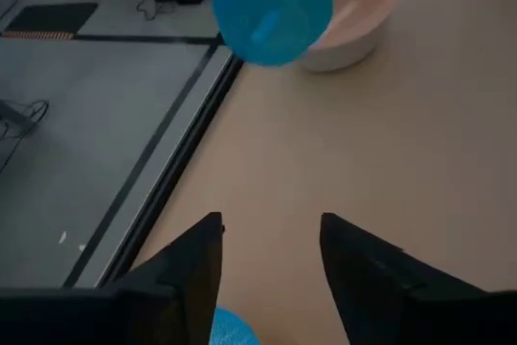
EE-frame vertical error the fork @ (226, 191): Fork not visible.
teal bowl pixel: (270, 28)
